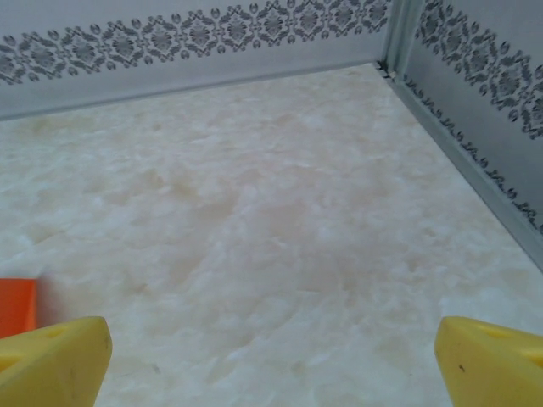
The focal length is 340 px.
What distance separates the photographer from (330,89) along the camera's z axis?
1.767 feet

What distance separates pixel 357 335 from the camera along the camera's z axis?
0.293m

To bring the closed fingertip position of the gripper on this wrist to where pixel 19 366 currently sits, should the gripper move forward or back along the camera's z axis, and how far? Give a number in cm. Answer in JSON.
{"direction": "back", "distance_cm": 2.9}

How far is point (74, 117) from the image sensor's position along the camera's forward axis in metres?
0.503

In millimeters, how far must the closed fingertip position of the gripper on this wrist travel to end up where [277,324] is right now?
219

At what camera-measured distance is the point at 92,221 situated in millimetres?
376

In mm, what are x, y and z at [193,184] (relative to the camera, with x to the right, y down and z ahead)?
(-96, -28, 411)

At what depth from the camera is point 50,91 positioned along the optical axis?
539mm

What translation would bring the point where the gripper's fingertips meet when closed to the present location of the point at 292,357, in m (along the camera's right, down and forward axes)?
(0.017, 0.092, 0.189)

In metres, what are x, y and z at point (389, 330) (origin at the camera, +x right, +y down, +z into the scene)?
(0.104, 0.110, 0.296)

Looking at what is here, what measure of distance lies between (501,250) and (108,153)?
48.9 cm

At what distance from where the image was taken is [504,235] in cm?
35.7

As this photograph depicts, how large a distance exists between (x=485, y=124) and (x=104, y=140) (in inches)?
20.79

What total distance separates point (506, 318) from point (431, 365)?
0.292ft

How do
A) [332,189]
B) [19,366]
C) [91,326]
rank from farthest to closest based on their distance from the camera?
[332,189] > [91,326] > [19,366]

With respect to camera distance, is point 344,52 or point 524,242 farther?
point 344,52

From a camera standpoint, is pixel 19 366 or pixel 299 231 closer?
pixel 19 366

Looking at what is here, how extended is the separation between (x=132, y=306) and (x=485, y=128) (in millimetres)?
490

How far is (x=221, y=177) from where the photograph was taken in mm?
418

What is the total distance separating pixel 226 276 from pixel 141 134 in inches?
10.44

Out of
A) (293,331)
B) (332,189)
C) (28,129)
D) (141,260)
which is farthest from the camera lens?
(28,129)

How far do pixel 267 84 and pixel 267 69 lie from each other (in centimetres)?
5.5

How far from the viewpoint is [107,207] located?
1.277 ft

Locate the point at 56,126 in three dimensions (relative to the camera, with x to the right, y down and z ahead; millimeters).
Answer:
(-319, -119, 489)

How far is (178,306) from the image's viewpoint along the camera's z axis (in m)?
0.313

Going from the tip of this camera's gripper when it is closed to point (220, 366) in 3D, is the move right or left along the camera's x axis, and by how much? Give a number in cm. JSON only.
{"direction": "left", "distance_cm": 4.4}

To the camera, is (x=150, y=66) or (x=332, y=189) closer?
(x=332, y=189)
